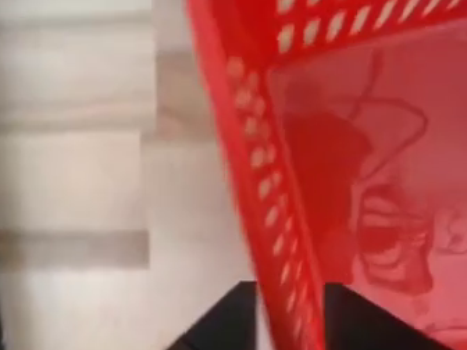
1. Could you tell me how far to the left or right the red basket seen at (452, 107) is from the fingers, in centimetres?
Right 5.1 cm.
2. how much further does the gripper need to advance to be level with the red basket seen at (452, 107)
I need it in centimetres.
About 4.4 cm.
